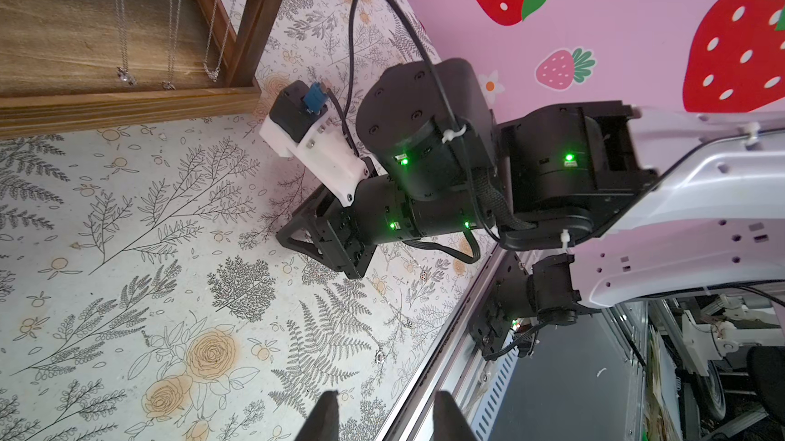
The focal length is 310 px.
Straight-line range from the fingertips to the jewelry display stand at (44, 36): thirty-nine centimetres.
